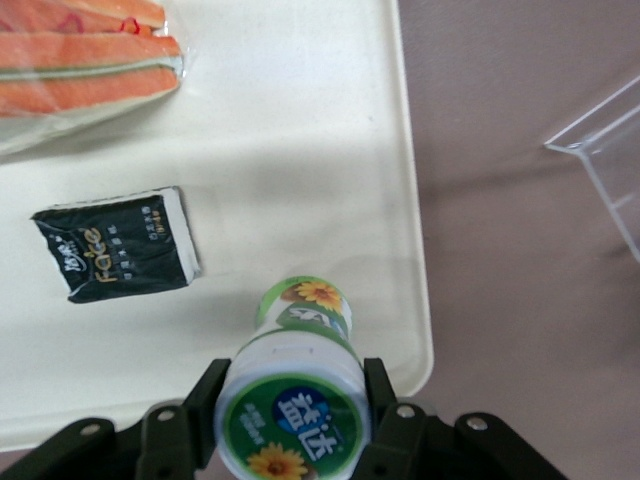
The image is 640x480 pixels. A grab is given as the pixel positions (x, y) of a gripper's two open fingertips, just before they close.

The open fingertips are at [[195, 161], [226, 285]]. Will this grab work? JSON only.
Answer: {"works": false, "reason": "slips"}

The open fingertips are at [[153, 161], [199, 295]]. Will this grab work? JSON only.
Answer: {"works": true}

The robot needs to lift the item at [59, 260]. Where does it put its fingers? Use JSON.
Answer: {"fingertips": [[109, 176], [150, 296]]}

